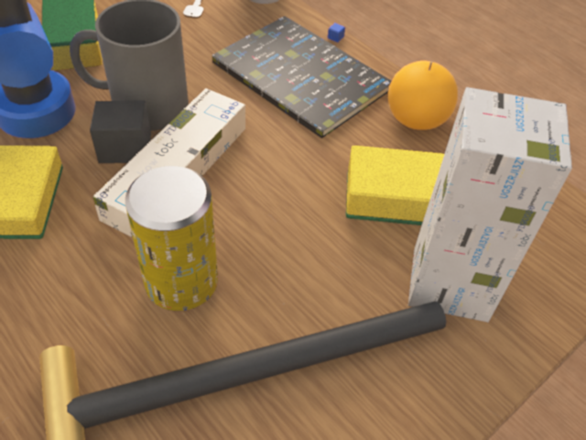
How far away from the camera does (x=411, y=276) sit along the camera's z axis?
601 millimetres

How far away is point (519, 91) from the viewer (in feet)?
5.967

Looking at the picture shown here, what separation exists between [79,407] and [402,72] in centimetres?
46.4

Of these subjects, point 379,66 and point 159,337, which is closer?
point 159,337

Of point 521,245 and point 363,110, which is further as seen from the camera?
point 363,110

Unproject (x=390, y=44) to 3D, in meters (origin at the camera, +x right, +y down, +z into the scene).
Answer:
(0.293, -0.527, 1.933)

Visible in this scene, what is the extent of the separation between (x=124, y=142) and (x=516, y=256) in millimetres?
394

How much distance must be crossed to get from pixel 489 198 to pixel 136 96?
0.390m

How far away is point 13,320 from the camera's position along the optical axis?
0.555 meters

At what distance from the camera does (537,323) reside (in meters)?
0.577

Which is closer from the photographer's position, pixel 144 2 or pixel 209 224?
pixel 209 224

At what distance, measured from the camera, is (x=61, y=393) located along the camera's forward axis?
488 millimetres

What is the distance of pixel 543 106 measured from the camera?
18.14 inches

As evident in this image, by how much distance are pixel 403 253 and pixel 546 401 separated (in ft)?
2.550

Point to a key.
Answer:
(194, 10)

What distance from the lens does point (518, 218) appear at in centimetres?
46.8

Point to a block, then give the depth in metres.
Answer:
(119,130), 0.642 metres

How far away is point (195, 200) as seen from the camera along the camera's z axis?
0.490 meters

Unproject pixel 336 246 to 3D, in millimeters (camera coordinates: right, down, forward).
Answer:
(42, 25, 622)
